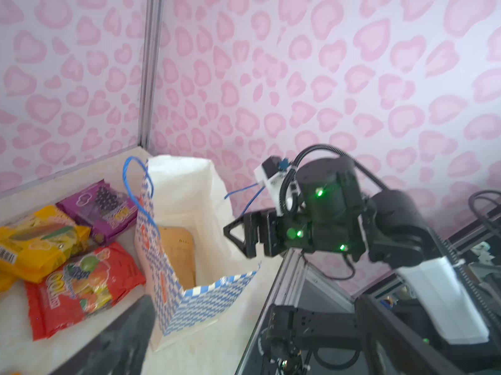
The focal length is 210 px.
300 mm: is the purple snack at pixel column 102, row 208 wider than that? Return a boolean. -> false
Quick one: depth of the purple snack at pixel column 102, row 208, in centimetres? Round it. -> 54 cm, roughly.
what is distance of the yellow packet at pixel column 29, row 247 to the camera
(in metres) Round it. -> Maybe 0.41 m.
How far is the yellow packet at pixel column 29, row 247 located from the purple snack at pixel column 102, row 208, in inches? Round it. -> roughly 6 in
